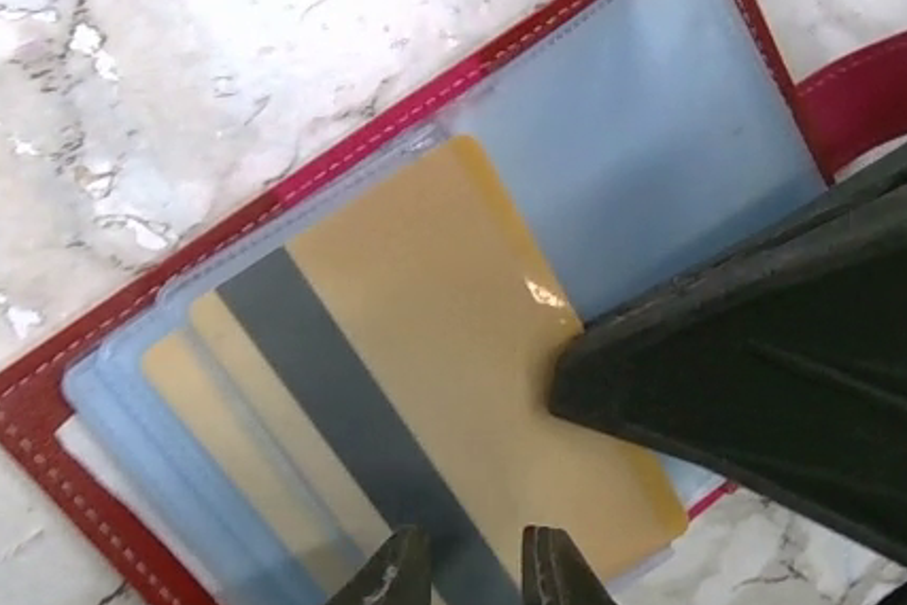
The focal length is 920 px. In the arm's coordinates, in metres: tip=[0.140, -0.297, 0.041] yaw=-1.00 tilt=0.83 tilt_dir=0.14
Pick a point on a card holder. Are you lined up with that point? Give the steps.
Card holder: at (680, 100)
Where the gripper would land if lowered straight down: (420, 510)
Offset right in the picture ~ 0.052 m
Offset up in the picture ~ 0.079 m
Picture right, in the arm's axes = (cos(yaw), sin(yaw)) = (cos(-1.00), sin(-1.00)) = (0.540, -0.841)
Picture up, in the arm's axes = (-sin(yaw), cos(yaw)) = (0.841, 0.540)
Move = offset right * picture right + offset up * picture up = 0.052 * (0.540, -0.841) + 0.079 * (0.841, 0.540) = (0.095, -0.001) m
Goal = tip + move = (0.140, -0.297) + (0.095, -0.001) = (0.235, -0.298) m
Length of the move = sqrt(0.095**2 + (-0.001)**2) = 0.095 m
Lined up (within 0.02 m)? 0.095 >= 0.02, so no
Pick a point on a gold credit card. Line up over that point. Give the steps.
Gold credit card: at (466, 294)
Where the gripper would land if lowered straight down: (420, 510)
Offset right in the picture ~ 0.005 m
Offset up in the picture ~ 0.041 m
Picture right, in the arm's axes = (cos(yaw), sin(yaw)) = (cos(-1.00), sin(-1.00)) = (0.540, -0.841)
Picture up, in the arm's axes = (-sin(yaw), cos(yaw)) = (0.841, 0.540)
Move = offset right * picture right + offset up * picture up = 0.005 * (0.540, -0.841) + 0.041 * (0.841, 0.540) = (0.037, 0.018) m
Goal = tip + move = (0.140, -0.297) + (0.037, 0.018) = (0.177, -0.279) m
Length of the move = sqrt(0.037**2 + 0.018**2) = 0.041 m
Already lined up (within 0.02 m)? 0.041 >= 0.02, so no
